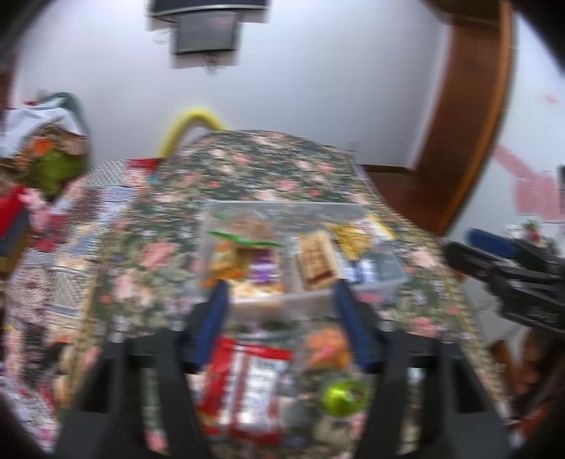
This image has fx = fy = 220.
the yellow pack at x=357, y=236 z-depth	28.5 centimetres
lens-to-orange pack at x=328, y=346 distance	19.7 centimetres
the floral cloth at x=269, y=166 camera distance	60.8 centimetres
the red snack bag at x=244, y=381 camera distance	17.2 centimetres
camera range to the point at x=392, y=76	132.6 centimetres
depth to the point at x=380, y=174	202.4 centimetres
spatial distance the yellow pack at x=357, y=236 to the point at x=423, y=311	17.8 centimetres
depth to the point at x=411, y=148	193.6 centimetres
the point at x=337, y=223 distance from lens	35.6 centimetres
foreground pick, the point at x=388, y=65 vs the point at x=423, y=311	The point at x=423, y=311
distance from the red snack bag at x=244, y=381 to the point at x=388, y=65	204.5 centimetres
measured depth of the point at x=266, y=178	56.9 centimetres
